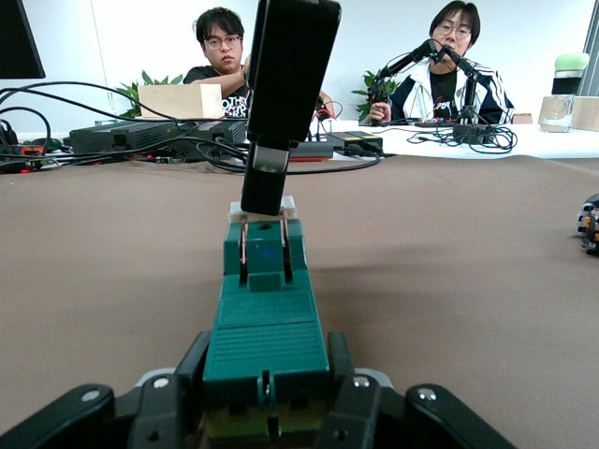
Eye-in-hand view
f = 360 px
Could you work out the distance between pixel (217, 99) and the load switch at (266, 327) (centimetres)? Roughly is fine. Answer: About 111 cm.
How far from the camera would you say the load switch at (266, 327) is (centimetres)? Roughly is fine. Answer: About 14 cm.
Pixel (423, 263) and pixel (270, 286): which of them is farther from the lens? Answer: Pixel (423, 263).
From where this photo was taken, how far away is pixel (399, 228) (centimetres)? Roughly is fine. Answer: About 32 cm.
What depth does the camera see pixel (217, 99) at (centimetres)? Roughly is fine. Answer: About 113 cm.
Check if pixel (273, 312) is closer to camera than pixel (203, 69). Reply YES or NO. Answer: YES.
